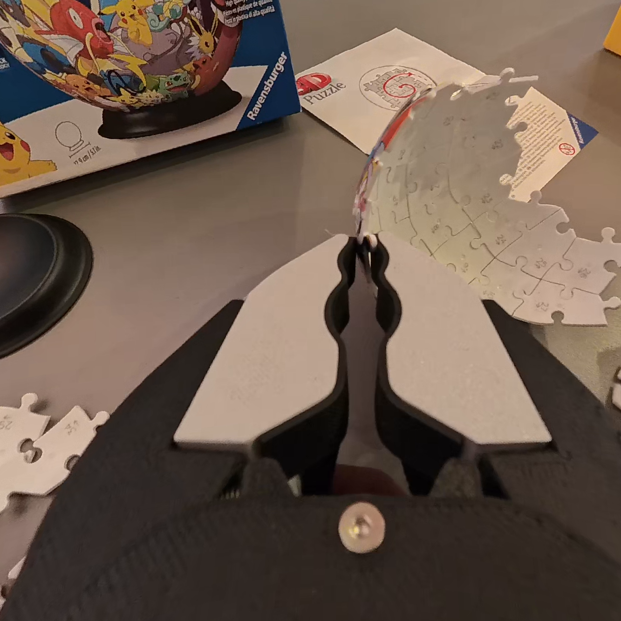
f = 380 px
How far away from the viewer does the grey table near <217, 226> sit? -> Roughly 0.227 m
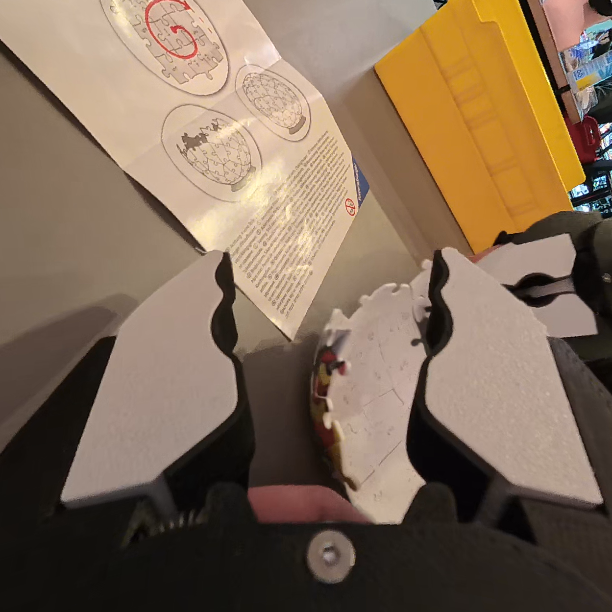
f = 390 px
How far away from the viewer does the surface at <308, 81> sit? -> Roughly 0.252 m
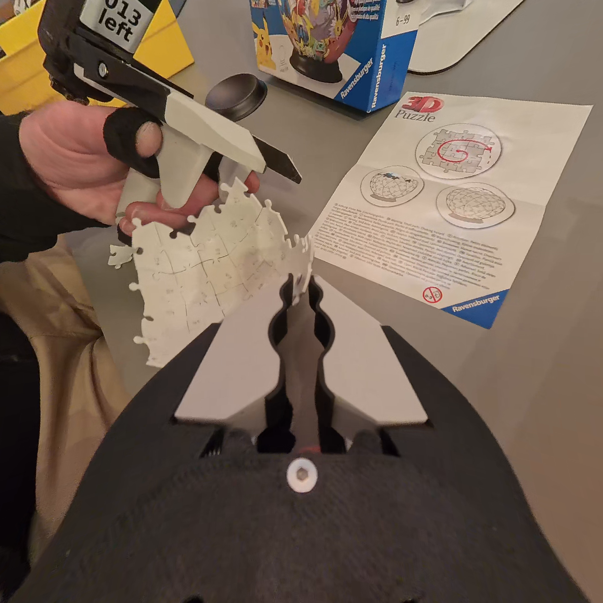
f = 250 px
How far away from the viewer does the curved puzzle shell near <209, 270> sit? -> Roughly 0.177 m
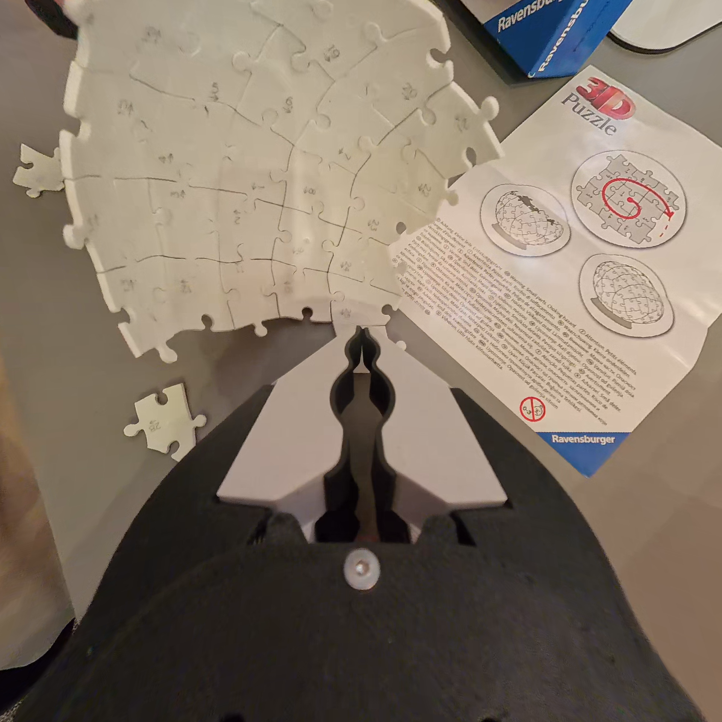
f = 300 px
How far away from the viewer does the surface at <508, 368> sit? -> Roughly 0.152 m
